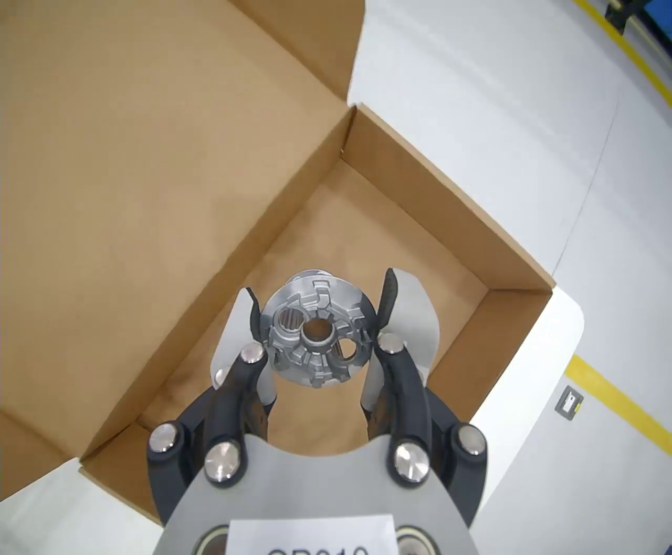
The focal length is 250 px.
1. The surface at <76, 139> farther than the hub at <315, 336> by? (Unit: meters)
0.026 meters
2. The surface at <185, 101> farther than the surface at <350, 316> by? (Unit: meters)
0.041 meters
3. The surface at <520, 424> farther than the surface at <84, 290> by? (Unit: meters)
0.107 meters
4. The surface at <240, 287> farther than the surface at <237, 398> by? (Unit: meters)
0.147 meters
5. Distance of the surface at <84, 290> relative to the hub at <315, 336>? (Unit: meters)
0.146 meters
